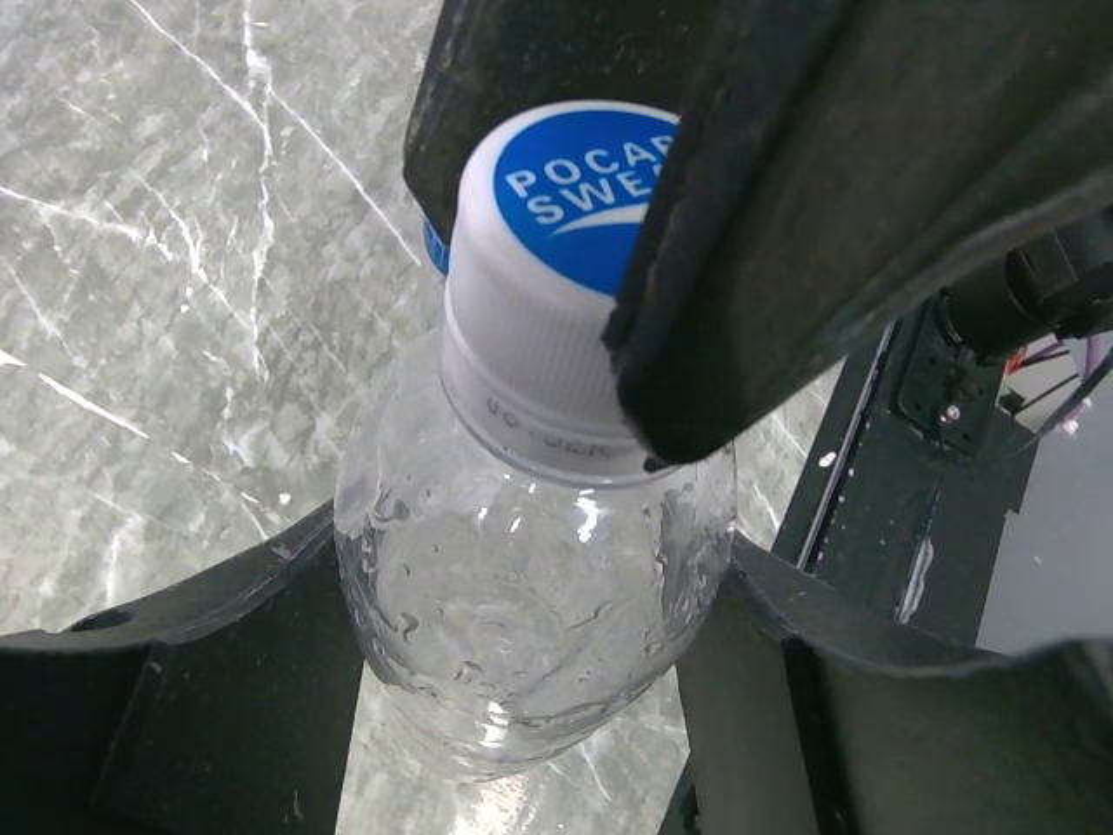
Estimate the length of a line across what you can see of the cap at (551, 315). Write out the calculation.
Actual size ≈ 4.0 cm
Opposite edges: (537, 469), (571, 104)
Apparent size = sqrt((571 - 537)^2 + (469 - 104)^2) = 367 px
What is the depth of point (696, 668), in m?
0.113
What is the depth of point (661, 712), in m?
0.368
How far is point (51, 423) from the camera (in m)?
0.340
